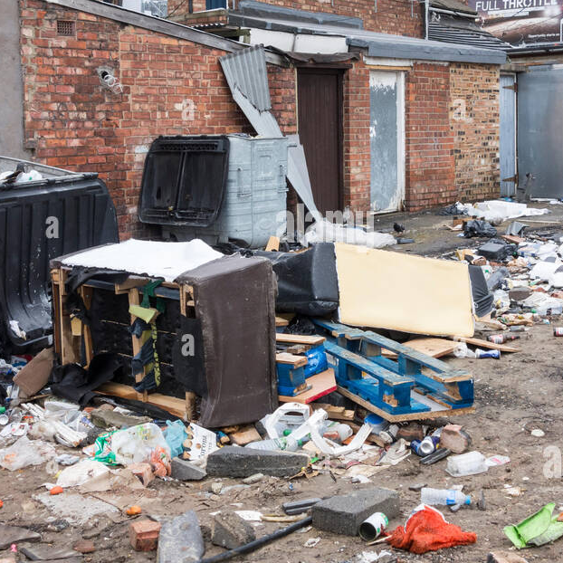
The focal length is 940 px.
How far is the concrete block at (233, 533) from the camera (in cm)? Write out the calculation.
Edges: (210, 532), (255, 533)
Real span ≈ 19.7 cm
Span in the image = √((255 - 210)² + (533 - 532)²) = 45 px
Depth = focal length × real span / span in the image = 940 × 19.7 / 45 = 411.5 cm
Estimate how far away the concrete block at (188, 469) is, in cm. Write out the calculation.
Edges: (170, 466), (206, 476)
Real span ≈ 20.0 cm
Span in the image = √((206 - 170)² + (476 - 466)²) = 37 px
Depth = focal length × real span / span in the image = 940 × 20.0 / 37 = 508.1 cm
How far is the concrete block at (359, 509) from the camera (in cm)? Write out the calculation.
Edges: (313, 524), (400, 502)
Real span ≈ 40.4 cm
Span in the image = √((400 - 313)² + (524 - 502)²) = 90 px
Depth = focal length × real span / span in the image = 940 × 40.4 / 90 = 422.0 cm
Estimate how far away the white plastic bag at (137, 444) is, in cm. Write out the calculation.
Edges: (110, 447), (169, 447)
Real span ≈ 32.8 cm
Span in the image = 169 - 110 = 59 px
Depth = focal length × real span / span in the image = 940 × 32.8 / 59 = 522.6 cm
